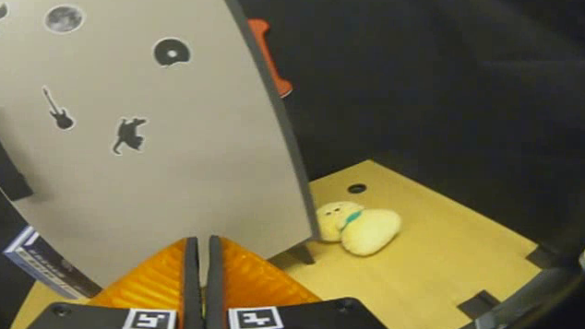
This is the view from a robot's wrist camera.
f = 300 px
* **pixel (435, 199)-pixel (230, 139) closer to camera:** pixel (230, 139)
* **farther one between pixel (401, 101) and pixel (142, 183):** pixel (401, 101)
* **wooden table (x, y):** (436, 265)
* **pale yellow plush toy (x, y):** (358, 229)
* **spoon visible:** no
